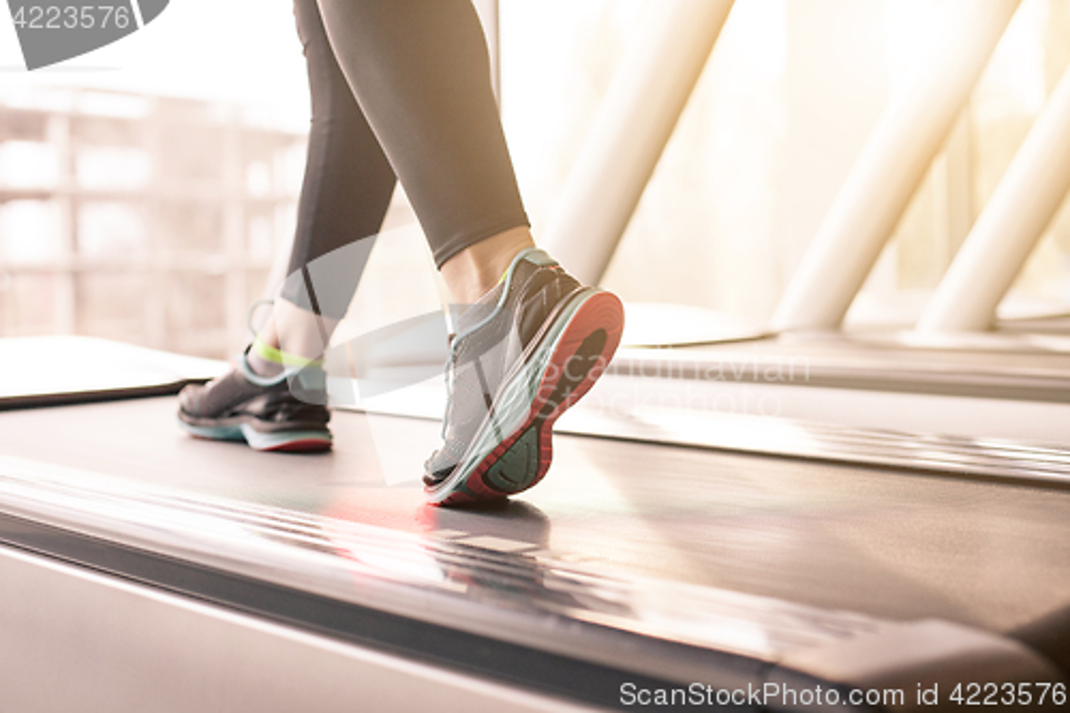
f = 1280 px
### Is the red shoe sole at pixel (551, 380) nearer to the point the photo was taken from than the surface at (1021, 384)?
Yep.

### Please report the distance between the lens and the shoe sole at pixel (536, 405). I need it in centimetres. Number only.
98.8

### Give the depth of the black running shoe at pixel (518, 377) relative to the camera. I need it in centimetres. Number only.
99.5

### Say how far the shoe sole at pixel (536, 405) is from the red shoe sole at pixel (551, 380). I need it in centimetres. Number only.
2.5

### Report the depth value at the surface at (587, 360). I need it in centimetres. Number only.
99.5

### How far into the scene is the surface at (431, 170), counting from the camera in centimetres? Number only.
101.9

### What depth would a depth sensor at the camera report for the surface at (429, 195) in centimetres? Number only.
102.6

